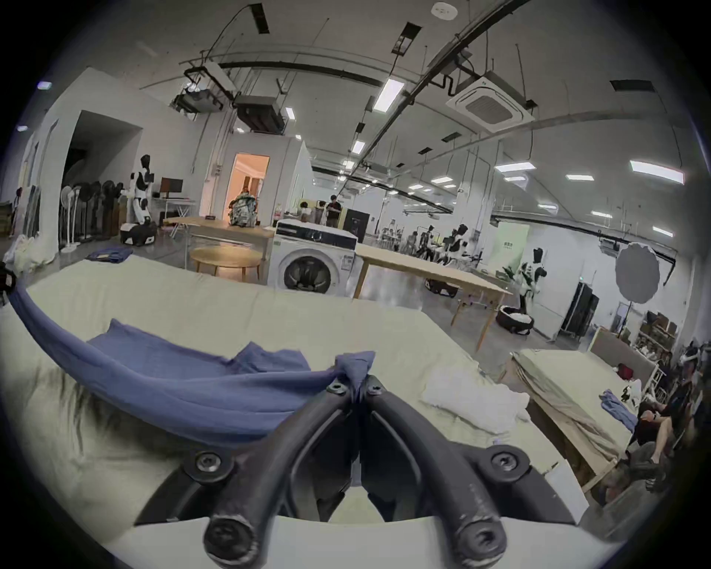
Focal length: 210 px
> Report the depth value at the point at x=418, y=185.
around 24.5 feet
> What's the camera's distance to the point at x=214, y=171?
around 15.2 feet
> Where along the depth axis is the point at x=271, y=318, counting from the camera?
around 2.3 feet
> Find the distance between the point at x=265, y=362 and the camera.
around 1.4 feet
> how far the point at x=214, y=171 from the point at x=500, y=267
around 26.3 feet
> What's nearer the camera in this picture, the point at x=500, y=267 or the point at x=297, y=183?
the point at x=500, y=267
> Estimate depth: the point at x=262, y=234.
around 4.6 feet
